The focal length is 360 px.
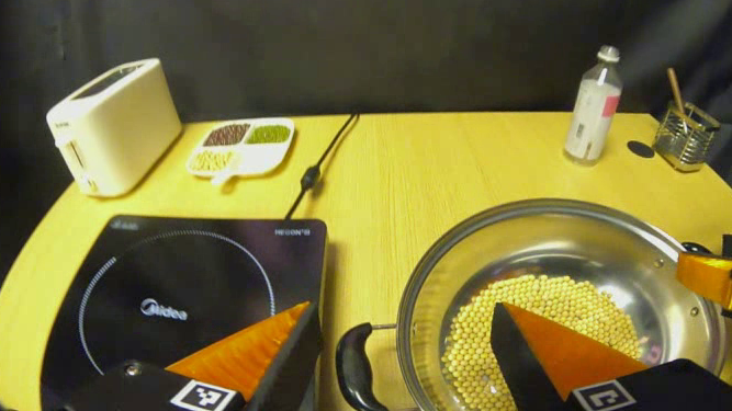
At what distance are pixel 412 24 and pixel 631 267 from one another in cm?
46.6

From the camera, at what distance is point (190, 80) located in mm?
560

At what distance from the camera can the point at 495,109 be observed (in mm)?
564

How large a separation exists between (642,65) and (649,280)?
19.21 inches

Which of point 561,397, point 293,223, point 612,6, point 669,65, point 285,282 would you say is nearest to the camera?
point 561,397

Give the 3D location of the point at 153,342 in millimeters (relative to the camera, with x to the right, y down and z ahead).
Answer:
(-171, 129, 222)

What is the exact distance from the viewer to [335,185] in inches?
17.20

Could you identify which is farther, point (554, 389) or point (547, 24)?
point (547, 24)

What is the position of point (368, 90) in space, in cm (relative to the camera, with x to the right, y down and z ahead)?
(0.1, -21.8, 55.6)

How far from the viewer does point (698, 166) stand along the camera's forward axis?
37.7 centimetres

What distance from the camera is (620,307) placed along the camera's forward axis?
243mm

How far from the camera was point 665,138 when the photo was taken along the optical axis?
41.0cm

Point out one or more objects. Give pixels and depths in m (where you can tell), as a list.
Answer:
- white toaster (111, 124): 0.380 m
- wire holder (684, 135)
- power cable (314, 171)
- black induction cooktop (186, 289): 0.266 m
- bottle (594, 118): 0.378 m
- steel pot (668, 297): 0.212 m

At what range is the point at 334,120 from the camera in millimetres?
565

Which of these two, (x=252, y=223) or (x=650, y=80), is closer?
(x=252, y=223)

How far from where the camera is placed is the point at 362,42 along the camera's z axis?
0.486m

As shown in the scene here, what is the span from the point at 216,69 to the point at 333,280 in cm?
47.1

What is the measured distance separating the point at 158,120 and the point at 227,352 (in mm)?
525
